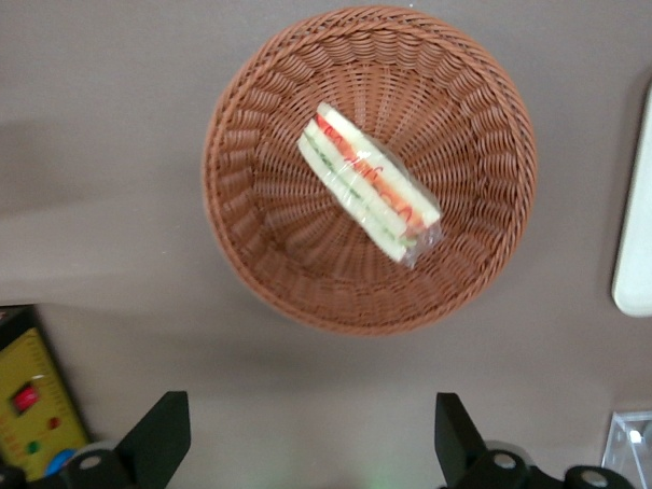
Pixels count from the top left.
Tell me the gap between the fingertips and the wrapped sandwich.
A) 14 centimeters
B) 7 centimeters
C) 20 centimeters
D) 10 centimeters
C)
